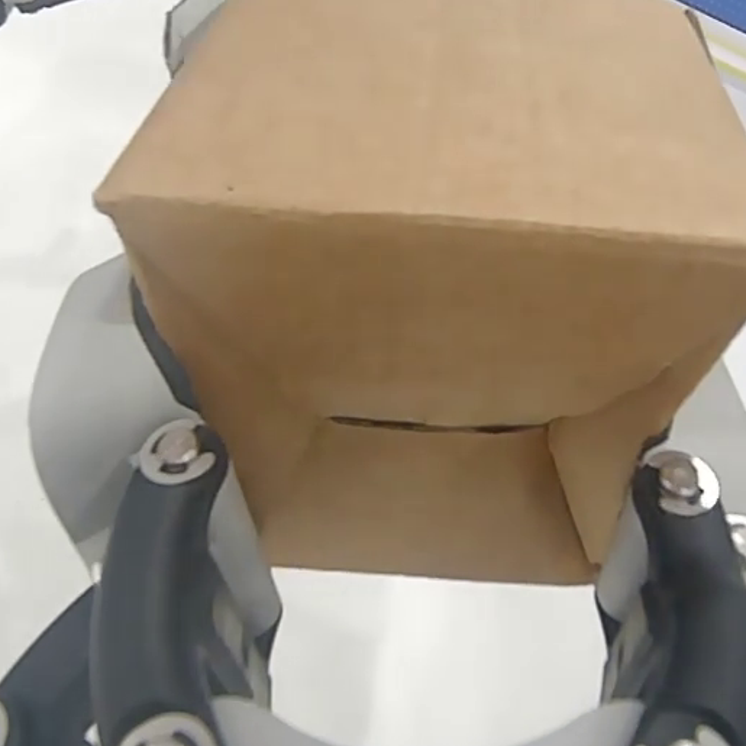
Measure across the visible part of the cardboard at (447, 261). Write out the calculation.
Physical size ≈ 7.9 cm
Edges: (193, 383), (738, 122)
Apparent size = sqrt((738 - 193)^2 + (383 - 122)^2) = 604 px
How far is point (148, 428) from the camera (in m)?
0.09
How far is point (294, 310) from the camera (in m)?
0.08
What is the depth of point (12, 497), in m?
0.28
